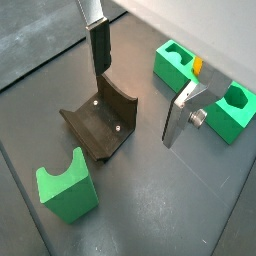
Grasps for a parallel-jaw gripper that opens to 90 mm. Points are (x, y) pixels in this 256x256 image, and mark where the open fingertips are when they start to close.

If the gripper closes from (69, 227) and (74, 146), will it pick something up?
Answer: Yes

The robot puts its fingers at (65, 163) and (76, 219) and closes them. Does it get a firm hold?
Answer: Yes

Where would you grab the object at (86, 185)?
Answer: [[45, 221], [91, 156]]

